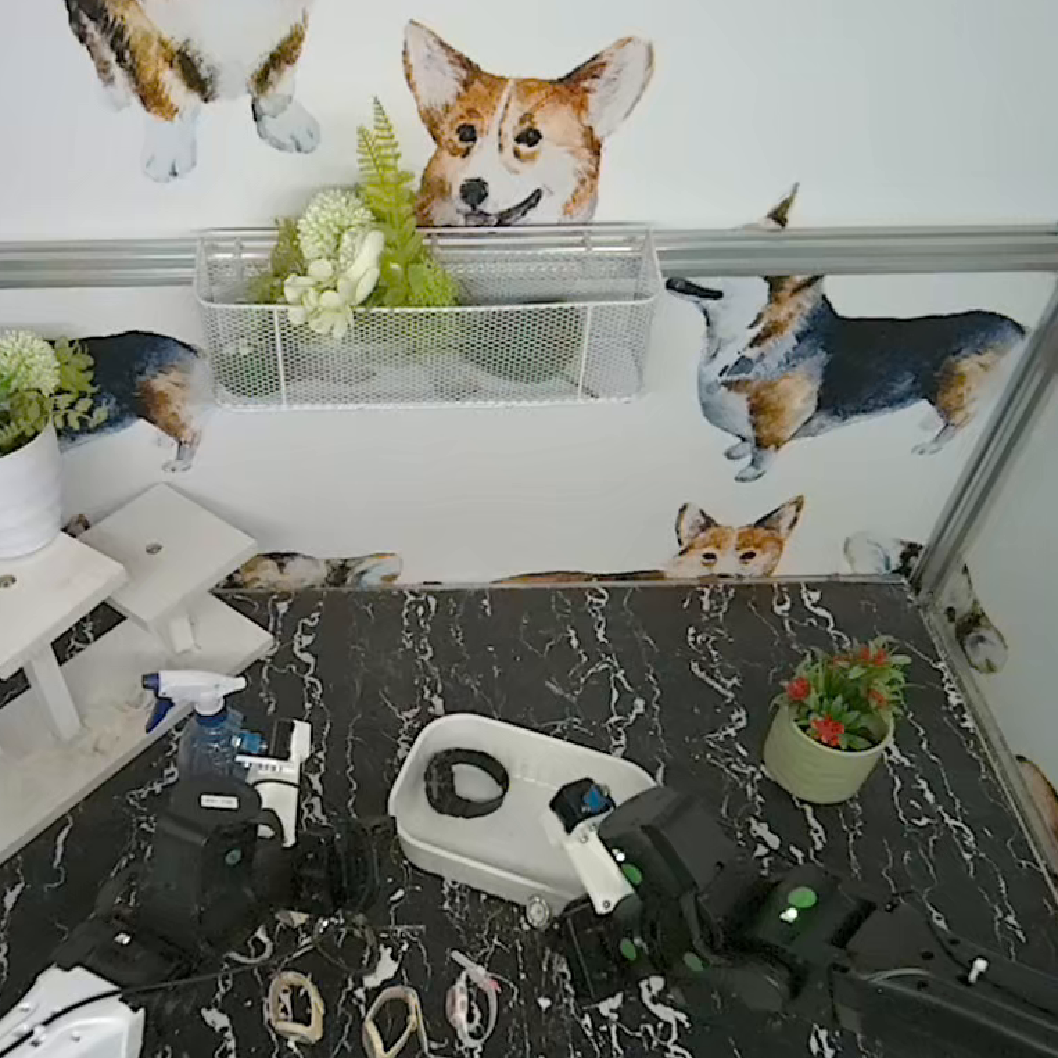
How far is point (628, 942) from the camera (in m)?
0.706
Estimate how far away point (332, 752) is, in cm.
109.6
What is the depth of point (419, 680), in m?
1.160
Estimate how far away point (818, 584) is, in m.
1.260
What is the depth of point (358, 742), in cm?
110.1
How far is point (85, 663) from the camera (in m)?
1.162
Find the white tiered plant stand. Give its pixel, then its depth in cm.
(63, 637), 91.3 cm
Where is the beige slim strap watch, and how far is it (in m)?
(384, 1054), 0.859 m
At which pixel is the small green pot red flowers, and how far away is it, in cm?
(829, 725), 98.0 cm
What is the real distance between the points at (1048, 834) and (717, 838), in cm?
65.8
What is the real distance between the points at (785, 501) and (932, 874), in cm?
45.0
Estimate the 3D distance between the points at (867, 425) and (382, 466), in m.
0.529
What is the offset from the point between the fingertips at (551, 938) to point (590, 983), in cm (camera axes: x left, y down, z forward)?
-1.1, 0.4, -11.1
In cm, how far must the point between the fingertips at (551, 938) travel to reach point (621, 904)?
11.6
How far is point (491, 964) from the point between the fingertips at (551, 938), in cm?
12.9
